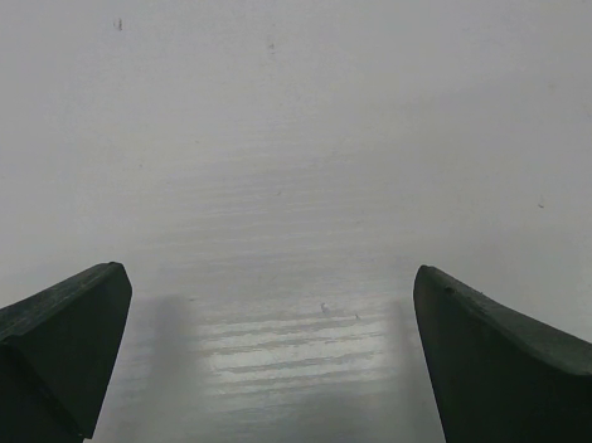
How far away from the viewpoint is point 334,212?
190 millimetres

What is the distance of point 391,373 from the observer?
17.0cm

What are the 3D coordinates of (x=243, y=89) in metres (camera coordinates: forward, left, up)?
(0.210, 0.022, 0.056)

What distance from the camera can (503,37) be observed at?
215 mm

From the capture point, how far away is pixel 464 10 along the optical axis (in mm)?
220

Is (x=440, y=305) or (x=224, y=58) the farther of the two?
(x=224, y=58)

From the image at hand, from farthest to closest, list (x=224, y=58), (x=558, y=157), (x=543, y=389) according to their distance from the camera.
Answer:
(x=224, y=58), (x=558, y=157), (x=543, y=389)

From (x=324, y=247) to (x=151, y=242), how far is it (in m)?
0.066

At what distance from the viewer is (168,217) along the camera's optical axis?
191 millimetres

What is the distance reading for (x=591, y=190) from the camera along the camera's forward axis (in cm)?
19.0

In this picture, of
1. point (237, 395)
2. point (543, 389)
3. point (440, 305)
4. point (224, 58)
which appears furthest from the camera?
point (224, 58)

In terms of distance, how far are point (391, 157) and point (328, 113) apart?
0.032 m

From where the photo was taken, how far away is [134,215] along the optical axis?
192mm

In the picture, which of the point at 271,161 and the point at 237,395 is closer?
the point at 237,395

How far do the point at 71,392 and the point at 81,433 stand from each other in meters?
0.014

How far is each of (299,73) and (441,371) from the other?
13.8 cm

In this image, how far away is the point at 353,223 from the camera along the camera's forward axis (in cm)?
18.8

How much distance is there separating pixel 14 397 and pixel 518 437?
9.0 cm

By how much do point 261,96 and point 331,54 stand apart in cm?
3.7

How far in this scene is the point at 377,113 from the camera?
204 millimetres

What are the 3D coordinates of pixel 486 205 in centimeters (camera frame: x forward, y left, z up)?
(18.9, -7.3, 0.6)

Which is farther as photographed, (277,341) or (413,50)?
(413,50)

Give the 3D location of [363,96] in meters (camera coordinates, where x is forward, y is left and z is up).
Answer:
(0.207, -0.028, 0.053)
